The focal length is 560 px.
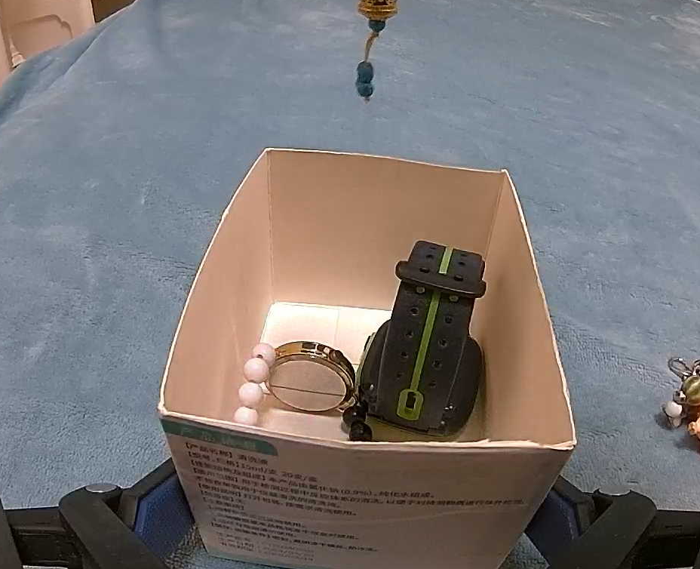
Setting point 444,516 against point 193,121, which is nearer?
point 444,516

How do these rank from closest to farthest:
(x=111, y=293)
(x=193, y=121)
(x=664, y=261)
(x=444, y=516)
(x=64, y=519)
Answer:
(x=64, y=519) < (x=444, y=516) < (x=111, y=293) < (x=664, y=261) < (x=193, y=121)

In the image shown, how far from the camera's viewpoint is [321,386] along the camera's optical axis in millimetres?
171

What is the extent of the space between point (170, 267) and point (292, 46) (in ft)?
1.119

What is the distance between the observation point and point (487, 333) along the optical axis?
0.165m

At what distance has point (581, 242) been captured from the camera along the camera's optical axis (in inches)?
10.49

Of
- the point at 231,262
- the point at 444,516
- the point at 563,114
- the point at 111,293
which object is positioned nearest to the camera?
the point at 444,516

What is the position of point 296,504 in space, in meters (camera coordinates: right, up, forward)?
(-0.011, -0.044, 0.108)

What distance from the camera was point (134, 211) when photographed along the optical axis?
0.268 metres

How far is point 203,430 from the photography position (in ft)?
0.314

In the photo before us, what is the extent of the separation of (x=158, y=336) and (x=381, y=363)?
0.321ft

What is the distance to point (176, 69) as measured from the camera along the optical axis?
0.442 meters

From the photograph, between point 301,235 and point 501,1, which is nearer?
point 301,235

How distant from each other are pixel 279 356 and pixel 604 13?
35.45 inches

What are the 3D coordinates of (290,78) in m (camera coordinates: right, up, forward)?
(-0.047, 0.162, 0.425)

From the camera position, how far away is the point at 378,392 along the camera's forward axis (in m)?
0.147

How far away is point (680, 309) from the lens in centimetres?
23.2

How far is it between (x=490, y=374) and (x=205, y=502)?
8.5cm

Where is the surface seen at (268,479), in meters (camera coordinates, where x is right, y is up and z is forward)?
(-0.016, -0.037, 0.103)

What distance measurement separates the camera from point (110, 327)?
20.7 centimetres

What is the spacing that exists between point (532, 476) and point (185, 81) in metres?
0.410

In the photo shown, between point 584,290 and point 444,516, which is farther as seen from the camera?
point 584,290

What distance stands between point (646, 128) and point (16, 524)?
45.9 centimetres
